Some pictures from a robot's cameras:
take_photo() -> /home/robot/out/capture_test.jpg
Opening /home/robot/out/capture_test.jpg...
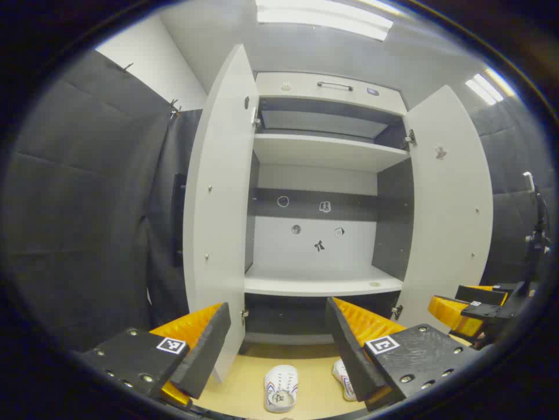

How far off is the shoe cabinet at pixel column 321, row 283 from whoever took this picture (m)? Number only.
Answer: 0.484
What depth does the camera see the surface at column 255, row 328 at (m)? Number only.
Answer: 0.479
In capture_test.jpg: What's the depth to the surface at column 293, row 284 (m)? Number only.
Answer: 0.469
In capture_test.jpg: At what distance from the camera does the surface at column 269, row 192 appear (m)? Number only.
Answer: 0.684
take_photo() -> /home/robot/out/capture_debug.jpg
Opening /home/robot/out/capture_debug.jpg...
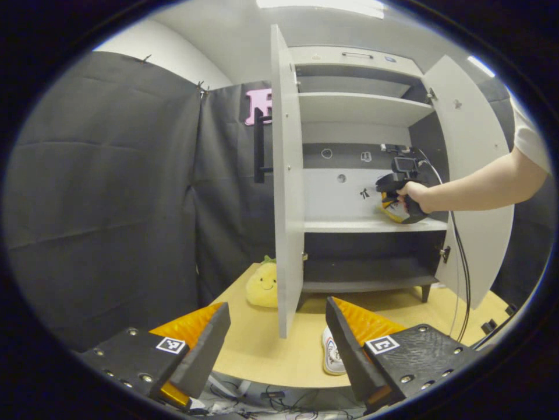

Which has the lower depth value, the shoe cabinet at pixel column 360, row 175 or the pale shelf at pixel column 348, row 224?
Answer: pale shelf
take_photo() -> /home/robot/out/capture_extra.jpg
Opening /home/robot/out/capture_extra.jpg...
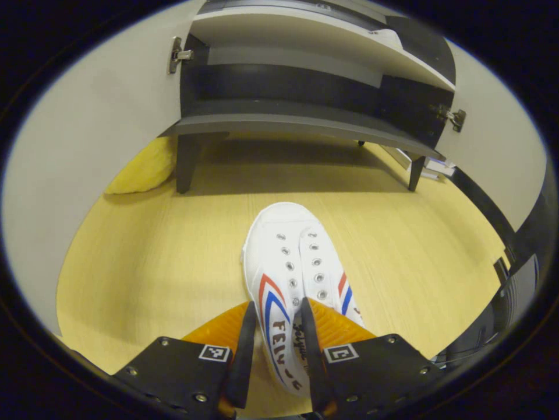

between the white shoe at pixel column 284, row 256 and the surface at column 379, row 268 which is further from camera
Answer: surface at column 379, row 268
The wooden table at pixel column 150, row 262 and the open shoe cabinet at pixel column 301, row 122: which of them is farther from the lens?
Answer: open shoe cabinet
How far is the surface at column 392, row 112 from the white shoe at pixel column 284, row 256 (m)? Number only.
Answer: 0.505
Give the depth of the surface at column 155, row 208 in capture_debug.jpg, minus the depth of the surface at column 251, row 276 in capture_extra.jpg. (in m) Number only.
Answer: 0.672
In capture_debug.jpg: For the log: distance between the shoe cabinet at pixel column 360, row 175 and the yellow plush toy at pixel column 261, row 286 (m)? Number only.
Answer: 0.589
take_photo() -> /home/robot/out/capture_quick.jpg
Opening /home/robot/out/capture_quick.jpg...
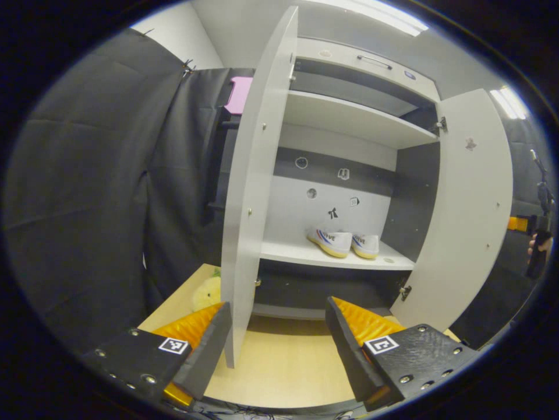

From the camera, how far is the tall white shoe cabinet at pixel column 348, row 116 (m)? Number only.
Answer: 0.466
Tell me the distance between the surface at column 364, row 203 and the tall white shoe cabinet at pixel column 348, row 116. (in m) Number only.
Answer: 0.393
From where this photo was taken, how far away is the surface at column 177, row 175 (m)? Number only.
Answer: 0.862
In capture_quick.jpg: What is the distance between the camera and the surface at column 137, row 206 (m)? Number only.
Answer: 0.740
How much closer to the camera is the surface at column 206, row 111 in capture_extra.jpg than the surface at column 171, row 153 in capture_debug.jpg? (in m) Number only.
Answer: 0.588
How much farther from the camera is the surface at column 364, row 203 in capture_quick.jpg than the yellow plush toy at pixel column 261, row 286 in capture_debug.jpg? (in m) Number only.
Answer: 0.142
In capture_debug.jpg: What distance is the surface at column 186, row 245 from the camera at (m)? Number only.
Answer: 0.855
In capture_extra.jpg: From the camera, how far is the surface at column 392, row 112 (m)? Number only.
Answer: 0.369
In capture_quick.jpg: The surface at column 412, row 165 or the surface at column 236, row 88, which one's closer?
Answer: surface at column 412, row 165
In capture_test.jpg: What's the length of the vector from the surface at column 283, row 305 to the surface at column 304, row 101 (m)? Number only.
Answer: 0.851
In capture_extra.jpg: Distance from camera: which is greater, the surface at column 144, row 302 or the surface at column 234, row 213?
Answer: surface at column 234, row 213
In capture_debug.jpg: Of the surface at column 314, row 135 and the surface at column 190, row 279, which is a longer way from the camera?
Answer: surface at column 190, row 279
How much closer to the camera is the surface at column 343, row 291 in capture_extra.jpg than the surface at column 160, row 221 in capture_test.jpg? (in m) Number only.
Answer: 0.682
